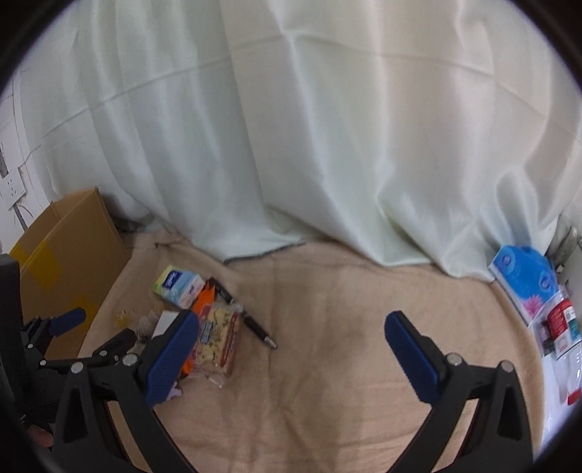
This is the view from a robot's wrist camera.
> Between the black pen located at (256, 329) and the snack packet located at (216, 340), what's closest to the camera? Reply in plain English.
For the black pen located at (256, 329) versus the snack packet located at (216, 340), closer to the camera is the snack packet.
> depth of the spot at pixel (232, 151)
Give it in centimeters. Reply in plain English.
From the lens, the spot at pixel (232, 151) is about 29.0 cm away.
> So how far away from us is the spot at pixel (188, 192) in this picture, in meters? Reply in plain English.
The spot at pixel (188, 192) lies at roughly 0.318 m from the camera.
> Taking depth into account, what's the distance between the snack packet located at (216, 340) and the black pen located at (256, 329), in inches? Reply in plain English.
Straight-line distance, the snack packet located at (216, 340) to the black pen located at (256, 329): 2.1 in.
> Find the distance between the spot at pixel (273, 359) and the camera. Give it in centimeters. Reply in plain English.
From the viewpoint of this photo, the spot at pixel (273, 359) is 21.9 cm away.
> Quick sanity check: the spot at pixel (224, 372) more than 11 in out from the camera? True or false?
False
